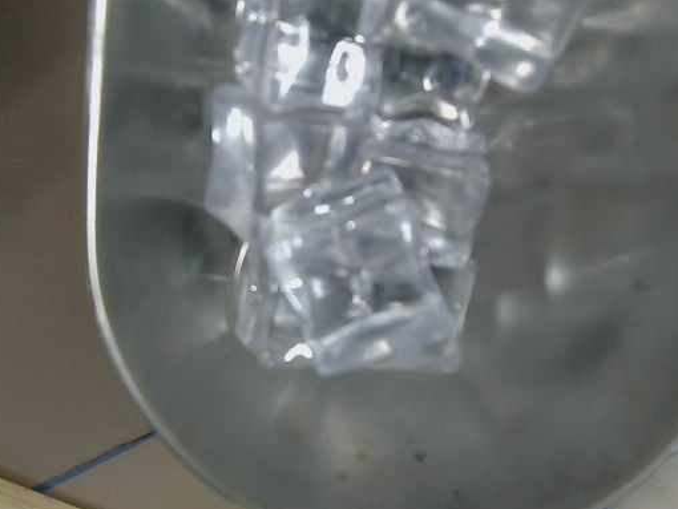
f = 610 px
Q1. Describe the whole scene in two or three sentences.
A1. A grey, metallic-looking container with a rounded end fills most of the view and holds a pile of clear, ice-like cubes. It sits over a brownish surface, with a thin blue line visible at the lower left. The picture is slightly blurry, and bright reflections shine on the cubes.

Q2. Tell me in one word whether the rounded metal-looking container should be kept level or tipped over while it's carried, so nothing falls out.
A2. Level

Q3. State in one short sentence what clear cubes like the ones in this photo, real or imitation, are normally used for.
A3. Ice cubes are used to chill drinks, and imitation ones are used for display or decoration.

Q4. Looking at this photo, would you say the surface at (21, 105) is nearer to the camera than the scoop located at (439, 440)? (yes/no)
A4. no

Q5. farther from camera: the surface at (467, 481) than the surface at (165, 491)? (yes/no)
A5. no

